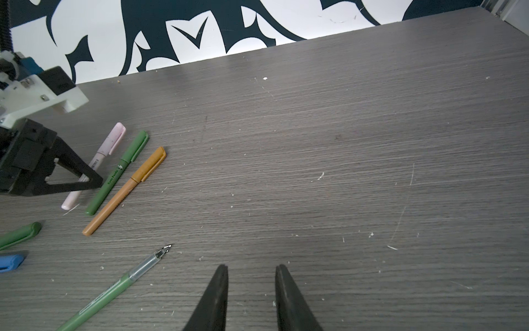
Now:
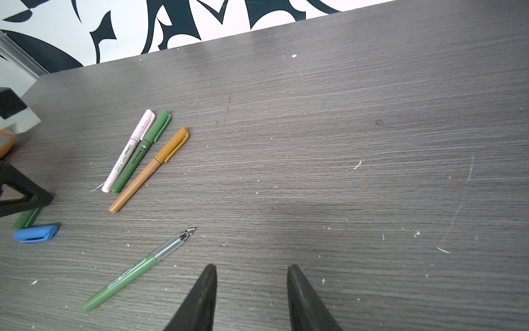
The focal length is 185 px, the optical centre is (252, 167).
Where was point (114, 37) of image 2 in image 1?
[91, 59]
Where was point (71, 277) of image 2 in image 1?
[40, 307]
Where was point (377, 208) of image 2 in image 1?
[338, 213]
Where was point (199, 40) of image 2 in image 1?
[177, 62]
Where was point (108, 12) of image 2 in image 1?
[85, 36]
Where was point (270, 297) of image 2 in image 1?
[244, 306]
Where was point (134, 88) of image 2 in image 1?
[112, 109]
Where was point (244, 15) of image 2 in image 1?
[219, 40]
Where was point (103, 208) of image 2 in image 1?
[75, 232]
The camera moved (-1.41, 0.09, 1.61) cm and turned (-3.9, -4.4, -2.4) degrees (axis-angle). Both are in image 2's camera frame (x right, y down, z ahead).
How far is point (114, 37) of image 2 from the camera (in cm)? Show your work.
Same point in image 1: (91, 59)
Lens distortion: small, but non-square pixels can throw off triangulation
Depth: about 47.0 cm
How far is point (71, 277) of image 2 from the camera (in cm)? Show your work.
Same point in image 1: (40, 307)
Lens distortion: small, but non-square pixels can throw off triangulation
Depth: about 21.0 cm
